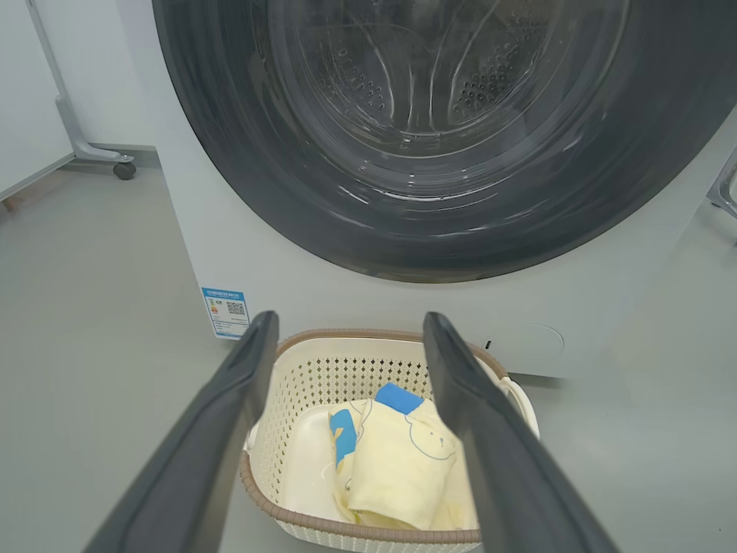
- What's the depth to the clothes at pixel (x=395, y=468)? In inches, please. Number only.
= 15.2
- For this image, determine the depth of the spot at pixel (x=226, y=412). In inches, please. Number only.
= 3.0
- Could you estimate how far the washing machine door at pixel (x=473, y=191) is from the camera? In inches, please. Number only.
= 15.9
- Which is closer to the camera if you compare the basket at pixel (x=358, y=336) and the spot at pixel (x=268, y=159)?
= spot at pixel (x=268, y=159)
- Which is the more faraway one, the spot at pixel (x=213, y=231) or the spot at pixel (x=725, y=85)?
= spot at pixel (x=213, y=231)
